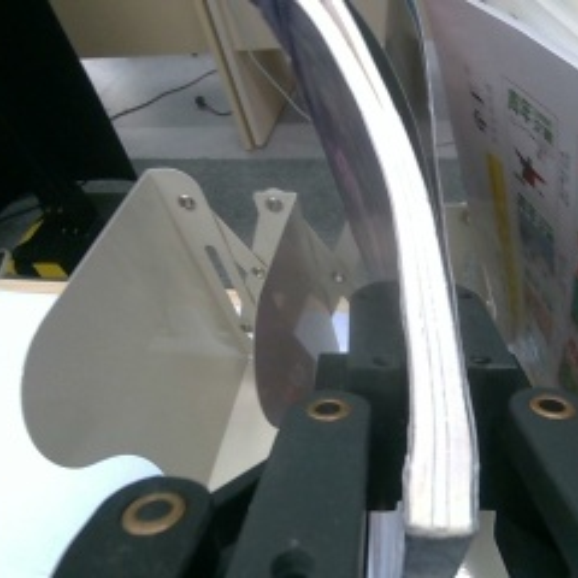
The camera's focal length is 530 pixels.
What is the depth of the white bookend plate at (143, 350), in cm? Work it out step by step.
Real size: about 13.9 cm
Edges: (103, 459), (199, 188)
Size in pixels = sqrt((199 - 103)^2 + (459 - 188)^2) = 288 px
Distance = focal length * real size / size in pixels = 530 * 13.9 / 288 = 25.6 cm
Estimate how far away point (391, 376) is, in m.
0.076
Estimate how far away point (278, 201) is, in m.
0.265
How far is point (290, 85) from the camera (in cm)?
179.4
